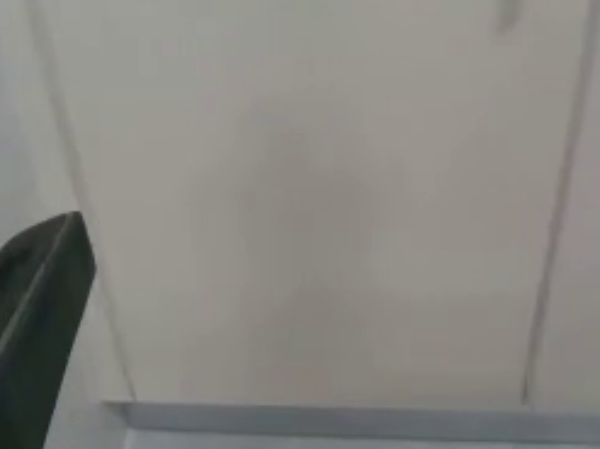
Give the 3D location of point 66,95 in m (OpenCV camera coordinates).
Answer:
(-0.179, -0.098, 0.619)

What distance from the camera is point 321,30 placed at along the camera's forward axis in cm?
57.4

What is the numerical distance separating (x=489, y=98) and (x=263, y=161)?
182mm

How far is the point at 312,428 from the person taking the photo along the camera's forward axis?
88.0 cm

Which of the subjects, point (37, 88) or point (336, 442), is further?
point (336, 442)

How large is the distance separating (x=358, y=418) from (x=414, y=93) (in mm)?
416

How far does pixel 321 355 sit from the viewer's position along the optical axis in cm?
75.2

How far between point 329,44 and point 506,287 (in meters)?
0.271

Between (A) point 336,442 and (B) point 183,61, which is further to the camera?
(A) point 336,442

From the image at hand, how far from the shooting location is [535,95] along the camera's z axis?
58.9 centimetres

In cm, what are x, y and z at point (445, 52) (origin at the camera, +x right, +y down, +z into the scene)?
(10.5, -12.4, 57.6)

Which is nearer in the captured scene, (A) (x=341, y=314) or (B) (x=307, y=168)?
(B) (x=307, y=168)

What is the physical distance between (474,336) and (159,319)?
29.4cm

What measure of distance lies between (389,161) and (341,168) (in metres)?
0.039

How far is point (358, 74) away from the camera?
59.0 cm

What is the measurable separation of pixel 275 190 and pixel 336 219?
57mm

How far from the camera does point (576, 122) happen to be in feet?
1.967

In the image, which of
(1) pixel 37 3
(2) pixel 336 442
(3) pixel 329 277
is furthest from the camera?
(2) pixel 336 442

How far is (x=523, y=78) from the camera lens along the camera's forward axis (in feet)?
1.910

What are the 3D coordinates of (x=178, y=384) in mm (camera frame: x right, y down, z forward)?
(-122, 160, 785)

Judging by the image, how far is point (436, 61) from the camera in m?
0.580

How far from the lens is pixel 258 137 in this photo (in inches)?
24.60

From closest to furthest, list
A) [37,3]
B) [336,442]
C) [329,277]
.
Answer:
[37,3], [329,277], [336,442]
